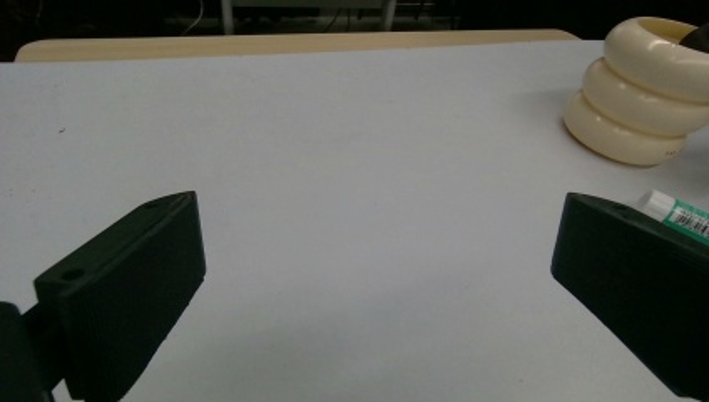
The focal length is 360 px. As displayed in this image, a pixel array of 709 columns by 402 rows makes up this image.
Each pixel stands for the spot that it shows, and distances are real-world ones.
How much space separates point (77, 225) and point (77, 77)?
172 mm

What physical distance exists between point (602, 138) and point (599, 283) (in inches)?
11.99

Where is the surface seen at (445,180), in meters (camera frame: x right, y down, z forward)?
(0.070, -0.016, 0.281)

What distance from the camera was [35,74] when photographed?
30.0cm

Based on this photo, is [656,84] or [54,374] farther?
[656,84]

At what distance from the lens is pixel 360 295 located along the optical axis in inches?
7.90

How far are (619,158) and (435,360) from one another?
0.895 ft

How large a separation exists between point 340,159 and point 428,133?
0.305 feet

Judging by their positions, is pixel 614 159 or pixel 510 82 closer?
pixel 614 159

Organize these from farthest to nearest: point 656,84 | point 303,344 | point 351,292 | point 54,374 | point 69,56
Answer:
point 69,56 > point 656,84 > point 351,292 > point 303,344 > point 54,374

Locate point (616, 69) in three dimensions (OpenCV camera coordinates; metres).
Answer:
(0.220, -0.111, 0.303)

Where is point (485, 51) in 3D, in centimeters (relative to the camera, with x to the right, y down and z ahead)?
(17.3, -19.8, 47.7)

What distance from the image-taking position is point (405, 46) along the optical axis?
0.500 metres

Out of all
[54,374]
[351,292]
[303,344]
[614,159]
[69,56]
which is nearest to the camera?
[54,374]

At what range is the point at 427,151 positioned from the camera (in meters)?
0.303

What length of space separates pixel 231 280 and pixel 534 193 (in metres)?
0.232

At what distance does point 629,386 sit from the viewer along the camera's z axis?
0.186 m

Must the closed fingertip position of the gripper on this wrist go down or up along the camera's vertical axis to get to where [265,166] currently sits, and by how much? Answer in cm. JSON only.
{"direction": "up", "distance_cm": 2.7}

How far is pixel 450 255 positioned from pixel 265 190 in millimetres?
129

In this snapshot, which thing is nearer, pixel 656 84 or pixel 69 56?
pixel 656 84

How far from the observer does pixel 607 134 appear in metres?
0.321

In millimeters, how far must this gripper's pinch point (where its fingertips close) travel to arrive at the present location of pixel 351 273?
107

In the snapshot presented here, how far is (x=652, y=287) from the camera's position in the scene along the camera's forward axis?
0.070 meters

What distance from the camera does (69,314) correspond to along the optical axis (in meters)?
0.052

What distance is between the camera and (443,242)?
236 mm

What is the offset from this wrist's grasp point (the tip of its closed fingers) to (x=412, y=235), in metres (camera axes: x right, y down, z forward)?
(0.028, 0.020, 0.126)

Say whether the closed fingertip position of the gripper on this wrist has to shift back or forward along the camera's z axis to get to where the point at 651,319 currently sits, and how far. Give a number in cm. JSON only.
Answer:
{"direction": "back", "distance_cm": 4.1}
